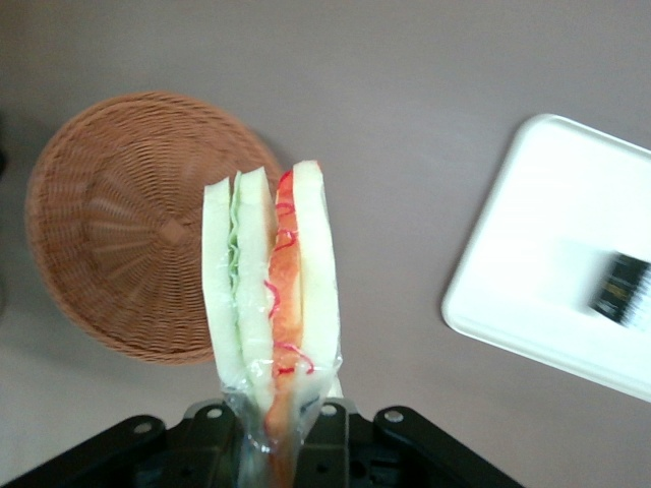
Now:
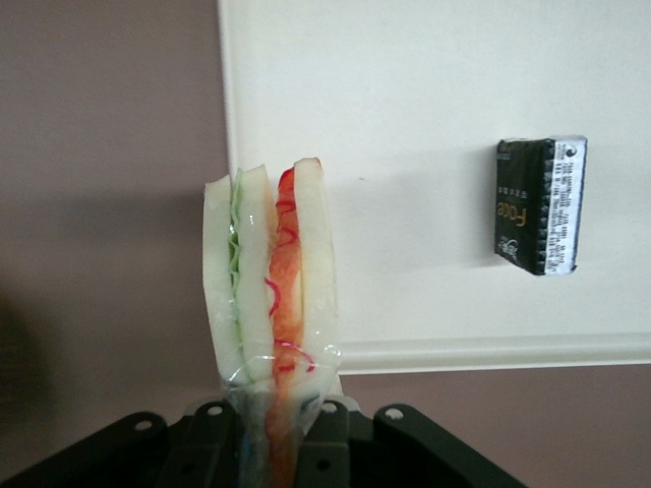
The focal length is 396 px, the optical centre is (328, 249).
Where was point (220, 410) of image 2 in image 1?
on the gripper
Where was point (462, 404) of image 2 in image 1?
[537, 386]
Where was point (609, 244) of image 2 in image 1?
out of view
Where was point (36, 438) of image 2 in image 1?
hidden
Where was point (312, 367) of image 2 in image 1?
moved
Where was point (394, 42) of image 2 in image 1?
[593, 180]
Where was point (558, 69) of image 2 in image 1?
out of view
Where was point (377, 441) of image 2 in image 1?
on the gripper
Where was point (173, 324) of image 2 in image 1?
[404, 278]
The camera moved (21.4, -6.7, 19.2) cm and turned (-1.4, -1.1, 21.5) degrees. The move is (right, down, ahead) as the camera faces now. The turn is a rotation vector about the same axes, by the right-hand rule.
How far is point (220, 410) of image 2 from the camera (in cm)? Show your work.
Same point in image 1: it moves with the camera, so can't triangulate
Depth: about 11.8 cm
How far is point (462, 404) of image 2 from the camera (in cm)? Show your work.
Same point in image 1: (537, 386)
Lens distortion: small
Corrected for the turn = (537, 386) rotated by (1.4, 1.1, -21.5) degrees = (580, 289)
Shift in x = 580 - 462 = 118 px
Pixels from centre = 580 - 328 = 252 px
Depth = (focal length * move right - pixels from centre * move ahead) / shift = (396 * 21.4 - 252 * 19.2) / 118 = (8474.4 - 4838.4) / 118 = 3636 / 118 = 30.8 cm
